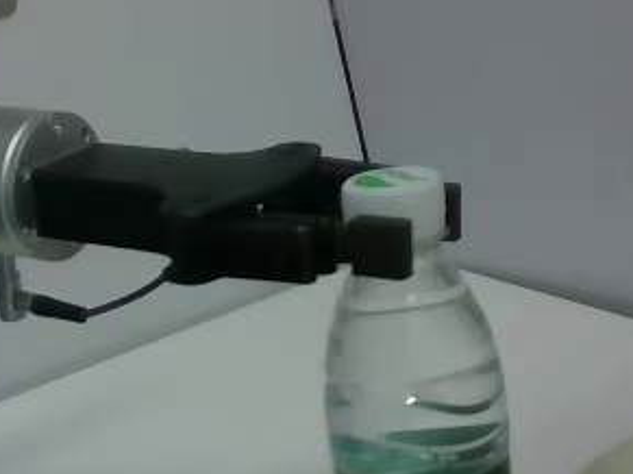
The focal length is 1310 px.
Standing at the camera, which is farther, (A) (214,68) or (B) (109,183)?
(A) (214,68)

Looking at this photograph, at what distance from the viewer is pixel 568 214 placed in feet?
2.762

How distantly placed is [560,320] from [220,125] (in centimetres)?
28.7

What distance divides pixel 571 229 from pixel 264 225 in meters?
0.450

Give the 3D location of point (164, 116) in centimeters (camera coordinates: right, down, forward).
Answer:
(-10.8, -8.6, 93.8)

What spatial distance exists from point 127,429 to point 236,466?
0.371ft

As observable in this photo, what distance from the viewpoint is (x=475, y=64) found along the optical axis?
0.866 meters

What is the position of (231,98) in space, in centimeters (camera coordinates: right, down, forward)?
(-6.2, -10.0, 96.1)

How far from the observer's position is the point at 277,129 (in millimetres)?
983

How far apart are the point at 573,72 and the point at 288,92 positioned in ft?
0.831

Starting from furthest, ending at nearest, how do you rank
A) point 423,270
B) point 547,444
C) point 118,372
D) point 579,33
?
1. point 118,372
2. point 579,33
3. point 547,444
4. point 423,270

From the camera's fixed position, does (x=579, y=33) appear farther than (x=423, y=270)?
Yes

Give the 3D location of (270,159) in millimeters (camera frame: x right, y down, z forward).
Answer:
(-16, -27, 461)

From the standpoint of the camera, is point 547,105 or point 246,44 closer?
point 547,105

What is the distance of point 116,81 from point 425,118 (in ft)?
0.713

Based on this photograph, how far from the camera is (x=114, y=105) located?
919 mm

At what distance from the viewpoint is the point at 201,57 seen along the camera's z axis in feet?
3.095

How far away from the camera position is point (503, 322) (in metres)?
0.850

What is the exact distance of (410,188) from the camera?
1.430ft

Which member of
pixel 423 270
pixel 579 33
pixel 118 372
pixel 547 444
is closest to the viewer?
pixel 423 270

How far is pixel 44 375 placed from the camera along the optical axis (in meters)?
0.934

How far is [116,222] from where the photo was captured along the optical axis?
1.471 feet

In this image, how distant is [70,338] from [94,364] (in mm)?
28
